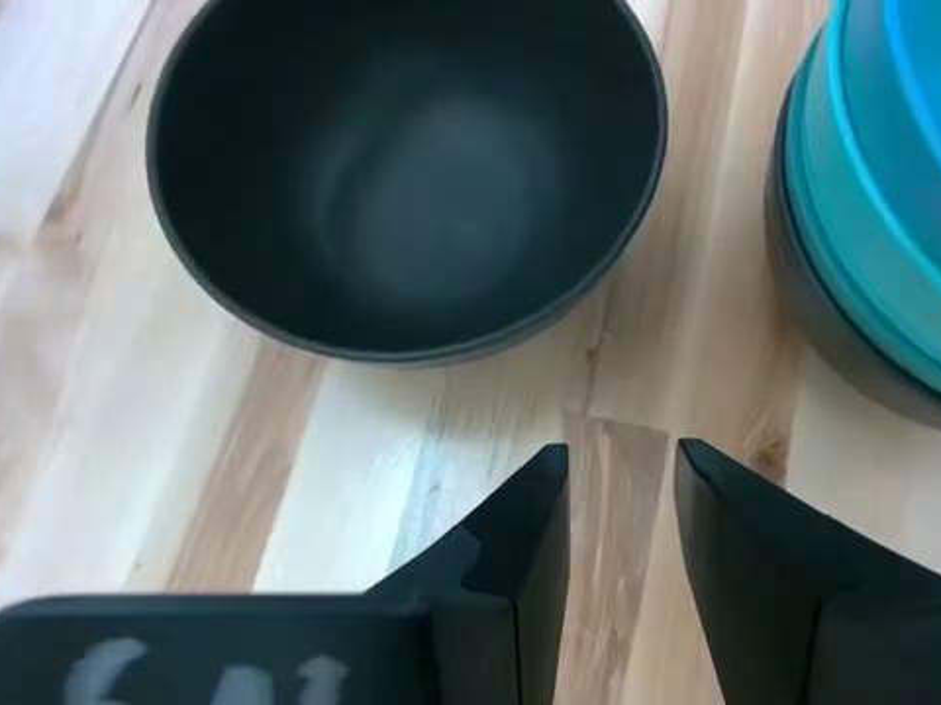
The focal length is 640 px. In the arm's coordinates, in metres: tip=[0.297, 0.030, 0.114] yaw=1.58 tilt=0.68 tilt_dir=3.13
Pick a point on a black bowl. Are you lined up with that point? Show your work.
Black bowl: pixel (408, 143)
Where the gripper would land, going straight down: (585, 525)
Error right in the picture: about -0.069 m
Error up in the picture: about 0.143 m
Picture right, in the arm's axes = (cos(yaw), sin(yaw)) = (cos(1.58), sin(1.58)) = (-0.009, 1.000)
Picture up, in the arm's axes = (-sin(yaw), cos(yaw)) = (-1.000, -0.009)
Move = error right * picture right + error up * picture up = -0.069 * (-0.009, 1.000) + 0.143 * (-1.000, -0.009) = (-0.142, -0.070) m
Target = tip + move = (0.297, 0.030) + (-0.142, -0.070) = (0.155, -0.040) m
Length of the move = sqrt((-0.142)^2 + (-0.070)^2) = 0.158 m
Lined up (within 0.02 m)? 0.158 >= 0.02, so no
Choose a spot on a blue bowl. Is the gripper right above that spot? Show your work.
Blue bowl: pixel (914, 314)
Where the gripper would land, going straight down: (585, 525)
Error right in the picture: about 0.067 m
Error up in the picture: about 0.036 m
Picture right, in the arm's axes = (cos(yaw), sin(yaw)) = (cos(1.58), sin(1.58)) = (-0.009, 1.000)
Picture up, in the arm's axes = (-sin(yaw), cos(yaw)) = (-1.000, -0.009)
Move = error right * picture right + error up * picture up = 0.067 * (-0.009, 1.000) + 0.036 * (-1.000, -0.009) = (-0.037, 0.067) m
Target = tip + move = (0.297, 0.030) + (-0.037, 0.067) = (0.260, 0.097) m
Length of the move = sqrt((-0.037)^2 + 0.067^2) = 0.077 m
Lined up (within 0.02 m)? 0.077 >= 0.02, so no
